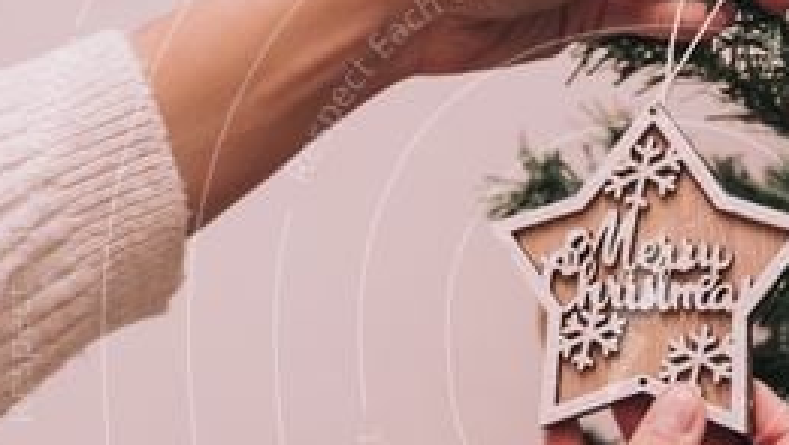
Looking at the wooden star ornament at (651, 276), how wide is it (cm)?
I'd estimate 8.3 centimeters.
